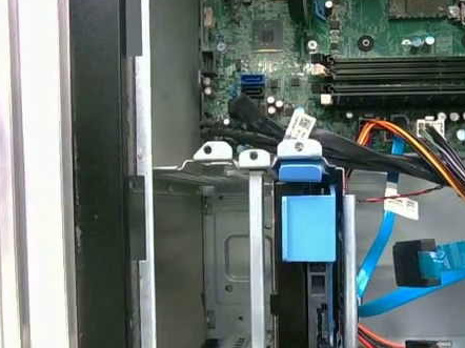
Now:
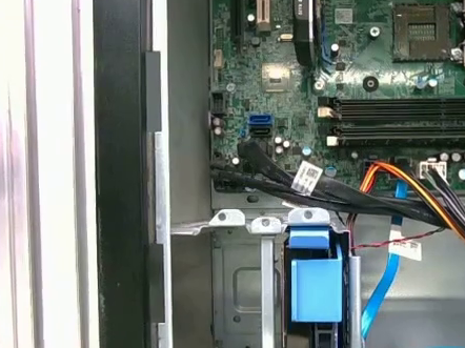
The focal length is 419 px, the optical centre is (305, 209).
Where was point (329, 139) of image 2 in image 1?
[323, 97]
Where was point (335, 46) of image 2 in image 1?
[328, 3]
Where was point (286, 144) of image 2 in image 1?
[279, 104]
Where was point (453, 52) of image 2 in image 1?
[451, 9]
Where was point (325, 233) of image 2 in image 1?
[317, 167]
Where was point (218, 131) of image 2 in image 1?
[208, 91]
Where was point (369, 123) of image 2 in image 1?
[365, 83]
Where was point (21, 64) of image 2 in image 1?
[4, 27]
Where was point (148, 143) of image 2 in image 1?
[128, 68]
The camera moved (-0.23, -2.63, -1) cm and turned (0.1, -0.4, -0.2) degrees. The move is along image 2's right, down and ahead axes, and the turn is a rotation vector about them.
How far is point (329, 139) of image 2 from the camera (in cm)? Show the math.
In image 1: (323, 97)
Lens distortion: small
Corrected for the turn = (323, 97) rotated by (-0.1, 0.4, 0.2) degrees = (326, 98)
Shift in y = 98 - 139 = -41 px
Pixels from centre = 98 - 209 = -111 px
Depth = (focal length * move down - pixels from centre * move ahead) / shift = (419 * (-2.63) - (-111) * (-1)) / (-41) = (-1101.97 - 111) / (-41) = -1212.97 / (-41) = 29.6 cm
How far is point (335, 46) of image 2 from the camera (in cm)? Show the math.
In image 1: (328, 3)
Lens distortion: small
Corrected for the turn = (328, 3) rotated by (-0.1, 0.4, 0.2) degrees = (332, 4)
Shift in y = 4 - 46 = -42 px
Pixels from centre = 4 - 209 = -205 px
Depth = (focal length * move down - pixels from centre * move ahead) / shift = (419 * (-2.63) - (-205) * (-1)) / (-42) = (-1101.97 - 205) / (-42) = -1306.97 / (-42) = 31.1 cm
